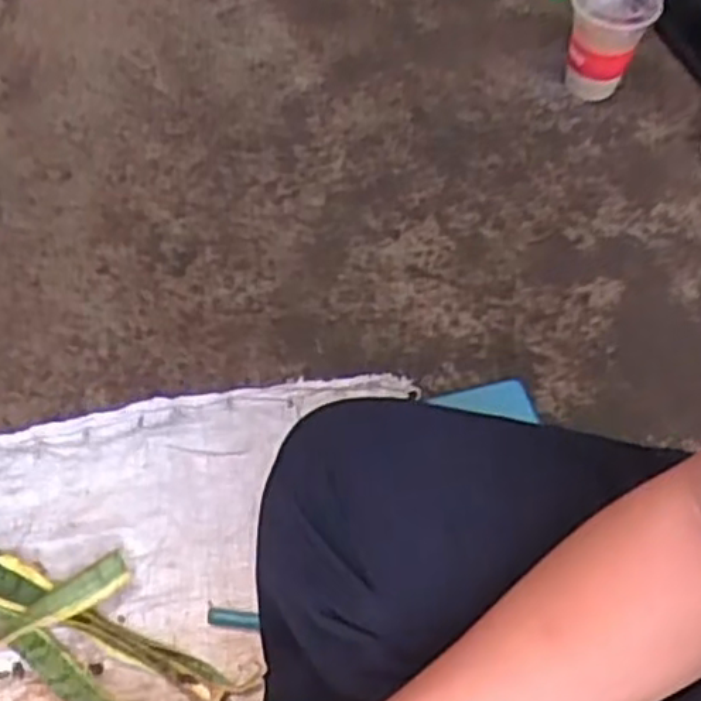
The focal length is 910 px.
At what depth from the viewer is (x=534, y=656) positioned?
0.434 m

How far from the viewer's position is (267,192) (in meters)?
1.007

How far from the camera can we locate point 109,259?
935 millimetres

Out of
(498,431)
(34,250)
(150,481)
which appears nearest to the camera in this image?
(498,431)

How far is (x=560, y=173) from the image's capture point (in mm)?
1065

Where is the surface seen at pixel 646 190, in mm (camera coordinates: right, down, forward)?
(327, -173, 1060)

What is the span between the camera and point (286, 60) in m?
1.135

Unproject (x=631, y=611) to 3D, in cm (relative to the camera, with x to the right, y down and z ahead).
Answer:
(13.1, 12.3, 42.4)

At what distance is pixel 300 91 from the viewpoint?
1.112 meters

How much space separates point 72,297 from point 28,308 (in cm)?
4.4

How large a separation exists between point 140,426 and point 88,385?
71mm

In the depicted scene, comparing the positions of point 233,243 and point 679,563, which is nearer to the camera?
point 679,563

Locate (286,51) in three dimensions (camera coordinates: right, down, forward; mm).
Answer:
(-80, -354, 1141)

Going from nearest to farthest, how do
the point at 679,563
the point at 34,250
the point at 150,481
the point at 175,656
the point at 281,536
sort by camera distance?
1. the point at 679,563
2. the point at 281,536
3. the point at 175,656
4. the point at 150,481
5. the point at 34,250

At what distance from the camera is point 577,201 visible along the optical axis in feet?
3.407

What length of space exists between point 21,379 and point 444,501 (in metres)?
0.478

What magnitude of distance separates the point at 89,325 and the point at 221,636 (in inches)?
13.68

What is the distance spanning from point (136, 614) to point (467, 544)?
0.318 m

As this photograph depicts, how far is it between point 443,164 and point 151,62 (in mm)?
364

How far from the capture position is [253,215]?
987 millimetres

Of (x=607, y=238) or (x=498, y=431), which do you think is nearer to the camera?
(x=498, y=431)

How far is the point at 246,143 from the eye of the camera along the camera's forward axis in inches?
40.99

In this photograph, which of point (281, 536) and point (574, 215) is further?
point (574, 215)
